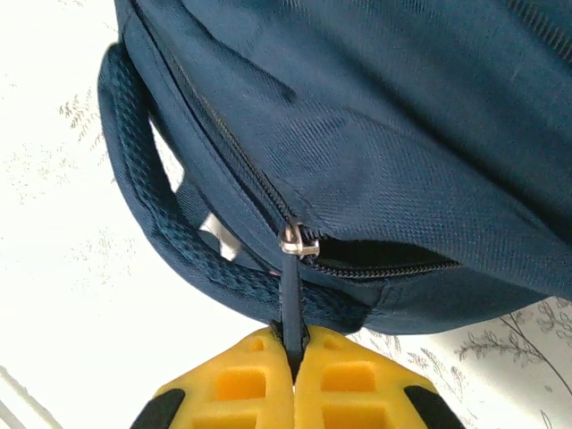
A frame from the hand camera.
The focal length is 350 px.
### I'd like the distance from the camera to the student bag seen at column 376, row 134.
Depth: 87 millimeters.

### Do you think pixel column 121, row 72 or pixel column 323, row 251 is closer to the camera?
I'd say pixel column 323, row 251.

### What's the distance from my viewpoint to pixel column 525, row 63?
80 millimeters or so.

### Could you work out the distance between the student bag seen at column 376, row 134 and pixel column 390, row 166?
Approximately 9 millimeters.

### how much further back is pixel column 209, row 149 compared to pixel column 390, row 166
About 25 millimeters further away.

### depth of pixel column 412, row 148
Close to 85 millimeters.

### Determine the distance from pixel column 525, row 63 to pixel column 323, row 251.
66 millimeters or so.

